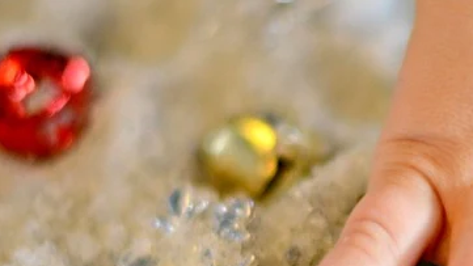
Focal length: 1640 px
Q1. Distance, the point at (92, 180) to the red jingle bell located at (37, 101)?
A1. 0.017 metres

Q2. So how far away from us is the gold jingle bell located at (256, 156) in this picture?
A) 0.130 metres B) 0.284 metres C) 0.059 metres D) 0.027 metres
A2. B)

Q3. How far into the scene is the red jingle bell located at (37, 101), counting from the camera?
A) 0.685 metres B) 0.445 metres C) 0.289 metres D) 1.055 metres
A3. C)

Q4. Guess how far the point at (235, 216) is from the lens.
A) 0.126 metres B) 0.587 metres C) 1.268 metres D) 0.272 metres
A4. D)

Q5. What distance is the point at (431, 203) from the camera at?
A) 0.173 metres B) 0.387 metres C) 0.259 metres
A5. C)

